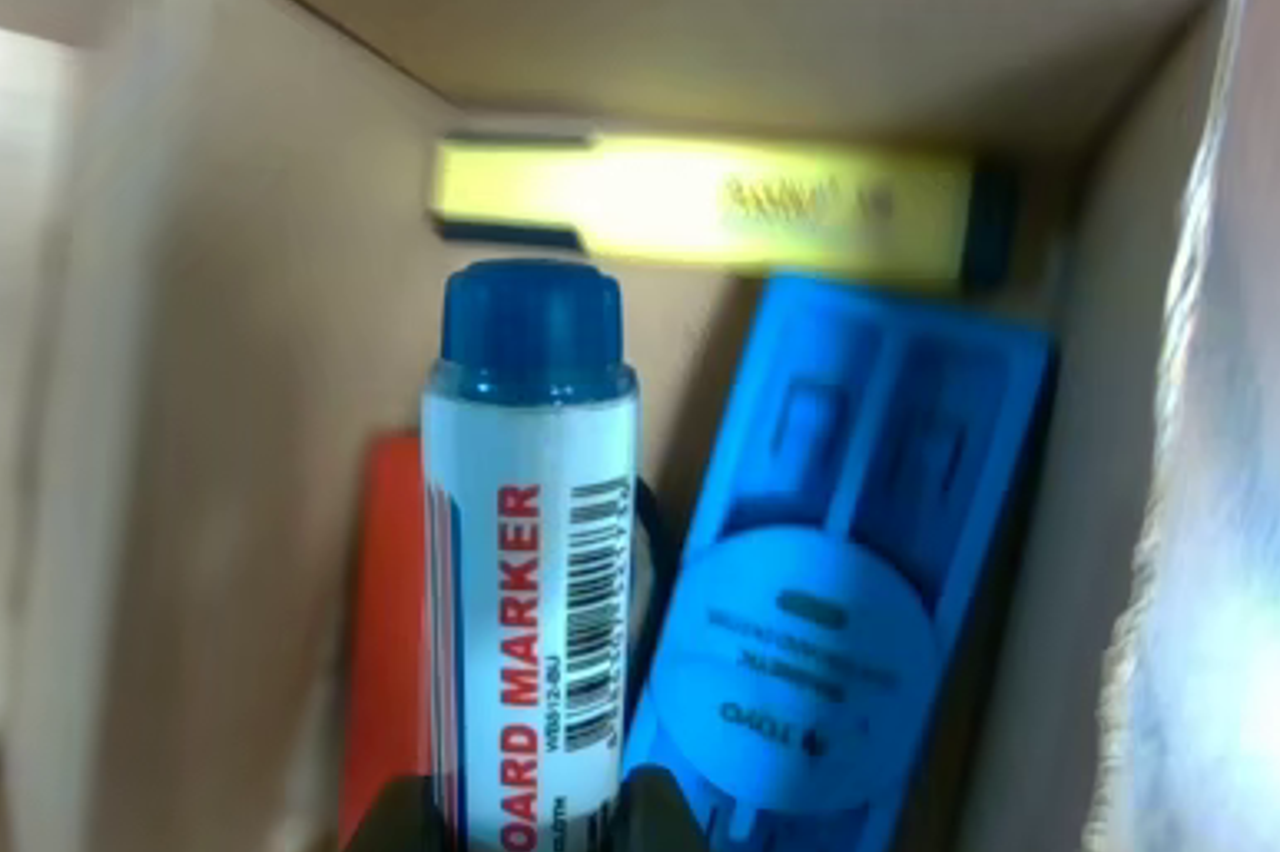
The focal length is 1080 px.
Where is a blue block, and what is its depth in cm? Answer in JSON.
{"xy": [883, 402], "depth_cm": 19.6}
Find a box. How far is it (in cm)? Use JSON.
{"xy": [286, 34], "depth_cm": 17.5}
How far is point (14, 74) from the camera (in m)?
0.266
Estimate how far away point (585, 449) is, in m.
0.074
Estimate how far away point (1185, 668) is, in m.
0.201
